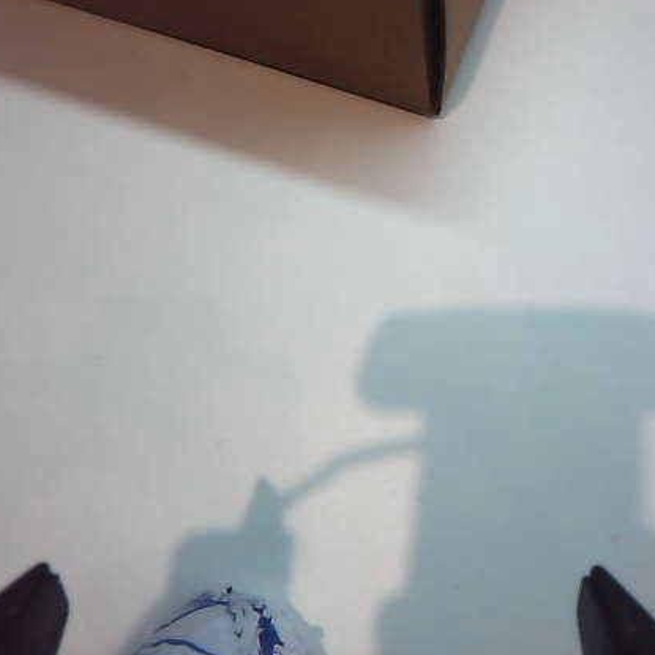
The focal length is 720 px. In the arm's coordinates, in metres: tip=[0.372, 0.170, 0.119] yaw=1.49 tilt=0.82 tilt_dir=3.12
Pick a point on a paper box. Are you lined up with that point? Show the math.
Paper box: pixel (351, 18)
Going straight down, the gripper lands at: (380, 555)
Gap right in the picture ~ -0.007 m
Gap up in the picture ~ 0.122 m
Picture right, in the arm's axes = (cos(yaw), sin(yaw)) = (cos(1.49), sin(1.49)) = (0.081, 0.997)
Picture up, in the arm's axes = (-sin(yaw), cos(yaw)) = (-0.997, 0.081)
Move = gap right * picture right + gap up * picture up = -0.007 * (0.081, 0.997) + 0.122 * (-0.997, 0.081) = (-0.122, 0.003) m
Target = tip + move = (0.372, 0.170) + (-0.122, 0.003) = (0.250, 0.173) m
Distance to move = sqrt((-0.122)**2 + 0.003**2) = 0.122 m
Lined up (within 0.02 m)? 0.122 >= 0.02, so no
